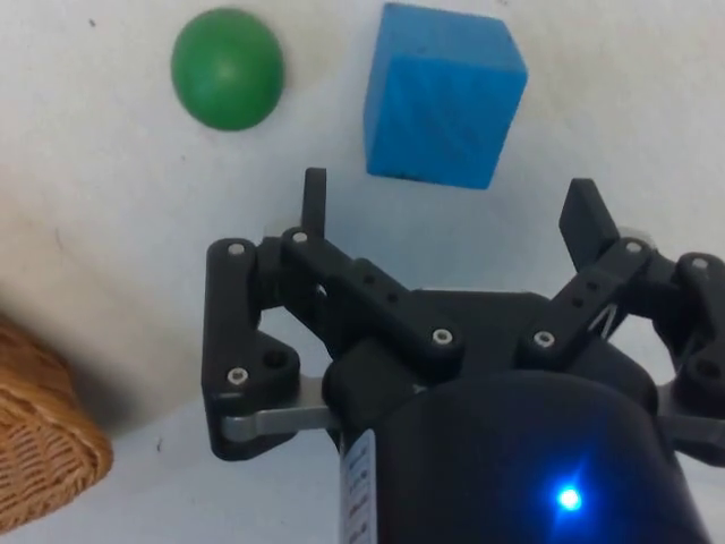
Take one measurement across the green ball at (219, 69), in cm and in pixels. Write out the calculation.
True size ≈ 4.1 cm
Endpoints: (171, 69), (284, 69)
Size in the image = 284 - 171 = 113 px
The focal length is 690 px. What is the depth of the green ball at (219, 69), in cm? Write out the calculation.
Depth = focal length · true size / size in the image = 690 · 4.1 / 113 = 25.0 cm
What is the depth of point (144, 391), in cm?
42.1
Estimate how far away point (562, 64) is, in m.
0.291
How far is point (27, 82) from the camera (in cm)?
28.8
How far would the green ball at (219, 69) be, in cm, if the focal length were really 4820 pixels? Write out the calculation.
Depth = focal length · true size / size in the image = 4820 · 4.1 / 113 = 174.9 cm
